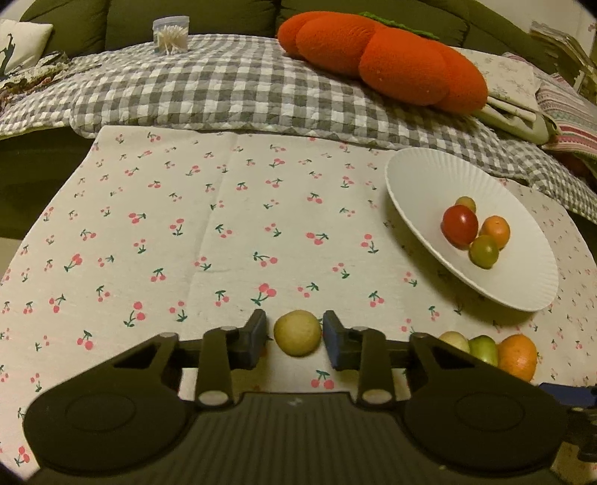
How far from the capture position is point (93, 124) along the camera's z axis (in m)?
0.27

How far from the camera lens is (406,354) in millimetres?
92

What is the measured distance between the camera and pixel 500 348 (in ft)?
0.49

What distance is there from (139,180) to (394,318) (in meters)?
0.26

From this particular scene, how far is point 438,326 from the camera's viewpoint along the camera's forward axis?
0.18 metres

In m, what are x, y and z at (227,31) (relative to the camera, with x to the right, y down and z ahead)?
(-0.191, -0.617, 0.583)

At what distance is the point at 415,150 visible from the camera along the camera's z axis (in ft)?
0.88

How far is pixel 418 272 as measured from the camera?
0.666 feet

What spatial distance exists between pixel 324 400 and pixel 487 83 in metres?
0.71

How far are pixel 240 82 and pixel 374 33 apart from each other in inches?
7.61

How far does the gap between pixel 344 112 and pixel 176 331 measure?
30.0 cm

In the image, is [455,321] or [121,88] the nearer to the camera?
[455,321]

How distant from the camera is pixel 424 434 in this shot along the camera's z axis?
0.04 m

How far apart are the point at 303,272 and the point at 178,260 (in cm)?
9.0

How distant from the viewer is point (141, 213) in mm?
208

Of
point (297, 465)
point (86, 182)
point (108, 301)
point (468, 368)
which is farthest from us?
point (86, 182)

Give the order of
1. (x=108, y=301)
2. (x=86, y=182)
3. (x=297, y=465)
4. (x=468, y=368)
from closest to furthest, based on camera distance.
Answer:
1. (x=297, y=465)
2. (x=468, y=368)
3. (x=108, y=301)
4. (x=86, y=182)

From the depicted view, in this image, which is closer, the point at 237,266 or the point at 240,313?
the point at 240,313

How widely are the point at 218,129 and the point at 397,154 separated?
0.20 meters

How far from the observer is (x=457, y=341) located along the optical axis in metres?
0.15

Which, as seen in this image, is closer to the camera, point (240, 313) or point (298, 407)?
point (298, 407)

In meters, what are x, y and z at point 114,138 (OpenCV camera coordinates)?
(-0.217, -0.135, 0.263)

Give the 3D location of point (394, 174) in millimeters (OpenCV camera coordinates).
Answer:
(90, -69, 231)
